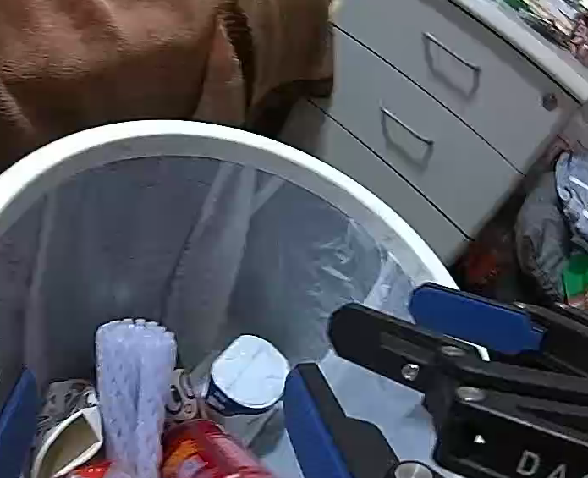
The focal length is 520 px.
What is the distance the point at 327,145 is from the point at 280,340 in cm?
56.6

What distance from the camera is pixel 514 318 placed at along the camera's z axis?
0.601 ft

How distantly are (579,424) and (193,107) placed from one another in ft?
2.027

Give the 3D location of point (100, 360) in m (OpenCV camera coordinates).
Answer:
(-0.085, 0.055, 0.218)

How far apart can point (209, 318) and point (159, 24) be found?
0.390 m

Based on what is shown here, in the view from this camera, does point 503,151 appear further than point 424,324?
Yes

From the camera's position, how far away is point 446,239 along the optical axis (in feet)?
2.564

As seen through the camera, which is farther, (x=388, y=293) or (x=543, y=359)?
(x=388, y=293)

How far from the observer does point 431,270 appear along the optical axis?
0.258m

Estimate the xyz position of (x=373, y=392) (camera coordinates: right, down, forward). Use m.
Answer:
(0.045, 0.082, 0.272)

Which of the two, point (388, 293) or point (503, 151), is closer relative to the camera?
point (388, 293)

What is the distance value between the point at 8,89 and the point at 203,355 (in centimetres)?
32.2

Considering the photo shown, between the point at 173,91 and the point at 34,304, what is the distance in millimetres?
436

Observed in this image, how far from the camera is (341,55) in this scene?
30.07 inches

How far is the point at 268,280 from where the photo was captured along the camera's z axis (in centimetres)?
31.0

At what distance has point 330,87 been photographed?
0.795 meters

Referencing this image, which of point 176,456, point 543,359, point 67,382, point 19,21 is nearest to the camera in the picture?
point 543,359

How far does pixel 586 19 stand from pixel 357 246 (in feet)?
2.306

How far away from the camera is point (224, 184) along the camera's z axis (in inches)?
10.69

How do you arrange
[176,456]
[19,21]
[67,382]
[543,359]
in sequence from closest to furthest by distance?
[543,359]
[176,456]
[67,382]
[19,21]

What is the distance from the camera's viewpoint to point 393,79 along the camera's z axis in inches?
28.87

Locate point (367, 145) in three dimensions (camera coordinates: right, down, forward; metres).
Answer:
(0.118, -0.143, 0.802)

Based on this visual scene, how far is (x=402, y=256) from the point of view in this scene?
26.6cm
